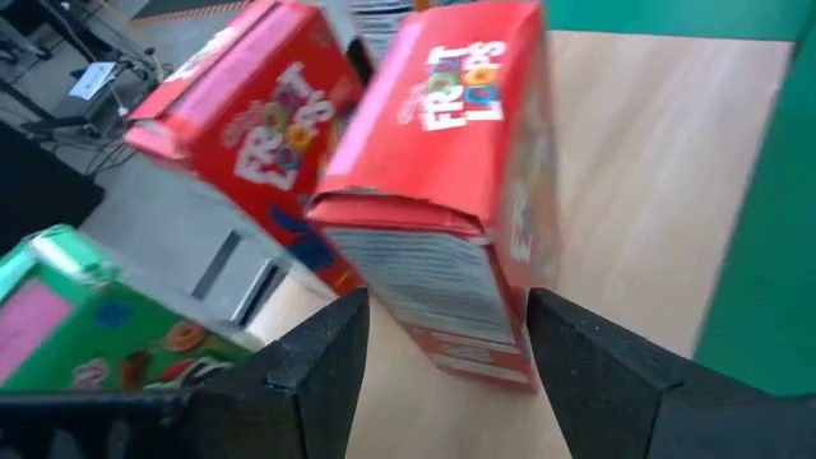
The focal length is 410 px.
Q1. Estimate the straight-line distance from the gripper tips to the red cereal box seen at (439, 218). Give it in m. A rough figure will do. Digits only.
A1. 0.04

